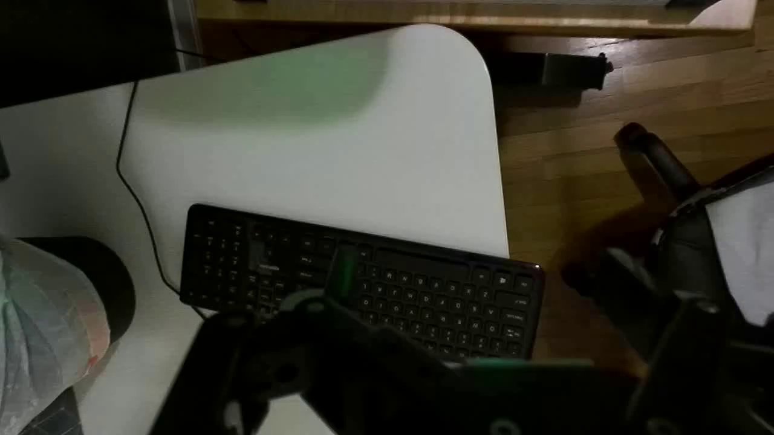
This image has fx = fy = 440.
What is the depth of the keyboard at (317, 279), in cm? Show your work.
Actual size: about 44.8 cm
Endpoints: (184, 255), (537, 319)
Size in pixels = sqrt((537 - 184)^2 + (319 - 255)^2) = 359 px
Distance from the camera = focal length * actual size / size in pixels = 440 * 44.8 / 359 = 54.9 cm
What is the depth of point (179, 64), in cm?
122.2
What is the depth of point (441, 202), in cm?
51.6
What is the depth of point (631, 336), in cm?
13.7
